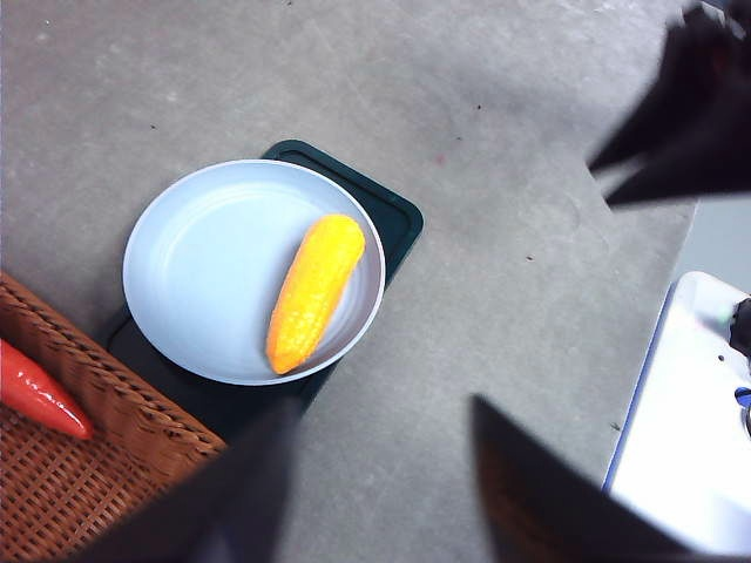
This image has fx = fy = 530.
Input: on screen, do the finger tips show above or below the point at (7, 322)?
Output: below
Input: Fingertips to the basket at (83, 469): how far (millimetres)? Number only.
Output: 329
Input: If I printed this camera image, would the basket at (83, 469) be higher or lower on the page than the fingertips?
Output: lower
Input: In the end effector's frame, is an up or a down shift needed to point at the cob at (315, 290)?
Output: down
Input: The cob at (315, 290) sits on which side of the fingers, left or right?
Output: left
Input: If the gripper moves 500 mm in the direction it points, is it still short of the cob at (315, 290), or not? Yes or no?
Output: no
